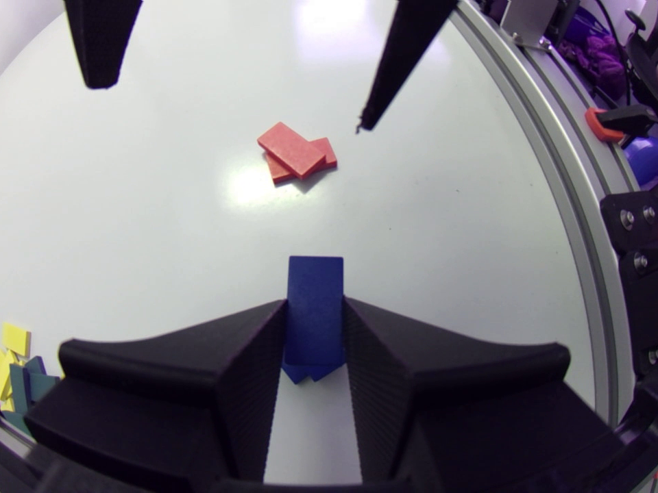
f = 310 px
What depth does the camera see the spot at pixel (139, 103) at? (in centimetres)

21.8 centimetres

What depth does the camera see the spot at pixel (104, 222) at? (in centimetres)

17.9 centimetres

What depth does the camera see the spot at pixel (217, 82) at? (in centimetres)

22.2 centimetres

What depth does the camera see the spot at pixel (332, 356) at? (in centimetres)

14.2 centimetres

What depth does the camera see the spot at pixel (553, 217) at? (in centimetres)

18.2 centimetres

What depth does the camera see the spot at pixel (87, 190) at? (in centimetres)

18.8 centimetres

